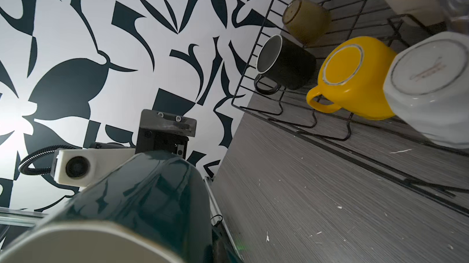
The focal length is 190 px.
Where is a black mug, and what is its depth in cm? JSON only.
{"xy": [286, 63], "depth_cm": 37.9}
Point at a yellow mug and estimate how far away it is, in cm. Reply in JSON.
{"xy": [355, 67], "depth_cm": 22.8}
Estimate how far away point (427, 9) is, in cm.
23.4
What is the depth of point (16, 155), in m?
0.569
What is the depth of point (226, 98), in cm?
67.1
